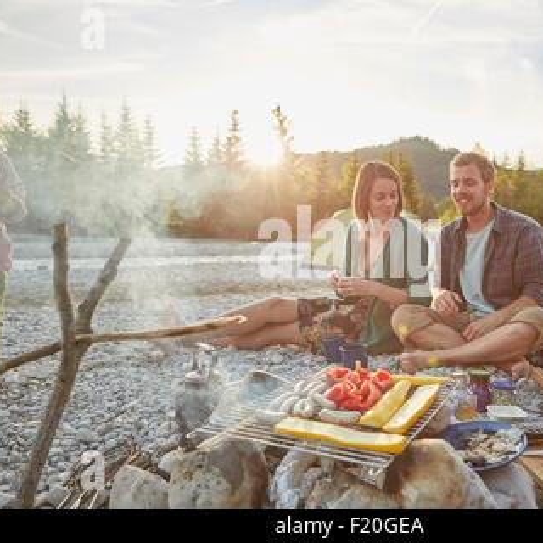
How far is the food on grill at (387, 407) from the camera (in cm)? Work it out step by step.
Edges: (363, 426), (409, 381)
Real span ~ 26.9 cm
Span in the image = sqrt((409 - 363)**2 + (426 - 381)**2) = 64 px
Focal length ~ 550 px
Depth = focal length * real span / span in the image = 550 * 26.9 / 64 = 231.2 cm
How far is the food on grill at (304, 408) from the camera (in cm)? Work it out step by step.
Edges: (291, 408), (321, 408)
Real span ~ 12.2 cm
Span in the image = 321 - 291 = 30 px
Depth = focal length * real span / span in the image = 550 * 12.2 / 30 = 223.7 cm
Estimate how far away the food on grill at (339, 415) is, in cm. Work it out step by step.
Edges: (317, 414), (359, 418)
Real span ~ 16.9 cm
Span in the image = sqrt((359 - 317)**2 + (418 - 414)**2) = 42 px
Depth = focal length * real span / span in the image = 550 * 16.9 / 42 = 221.3 cm
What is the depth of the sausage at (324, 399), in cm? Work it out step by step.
Edges: (310, 395), (336, 406)
Real span ~ 11.8 cm
Span in the image = sqrt((336 - 310)**2 + (406 - 395)**2) = 28 px
Depth = focal length * real span / span in the image = 550 * 11.8 / 28 = 231.8 cm
